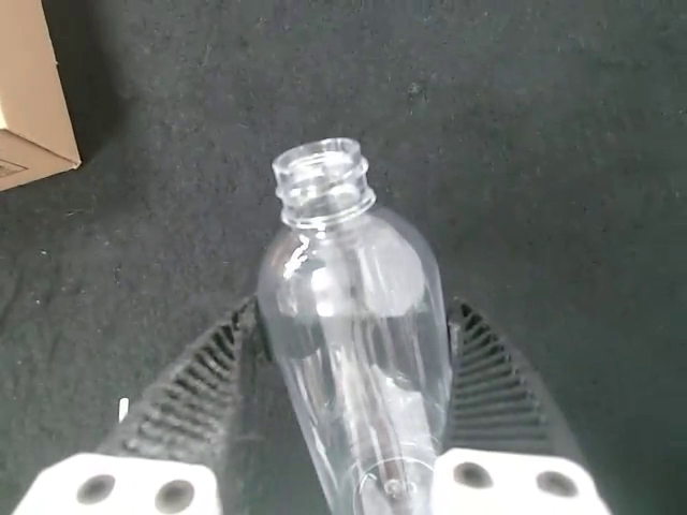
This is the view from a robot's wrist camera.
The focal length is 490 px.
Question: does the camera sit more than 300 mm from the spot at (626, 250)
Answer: No

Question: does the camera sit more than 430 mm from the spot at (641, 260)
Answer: No

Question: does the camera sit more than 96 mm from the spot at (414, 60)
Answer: Yes

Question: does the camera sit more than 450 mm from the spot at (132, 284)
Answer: No

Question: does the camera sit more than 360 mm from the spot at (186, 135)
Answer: No

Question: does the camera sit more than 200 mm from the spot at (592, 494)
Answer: No

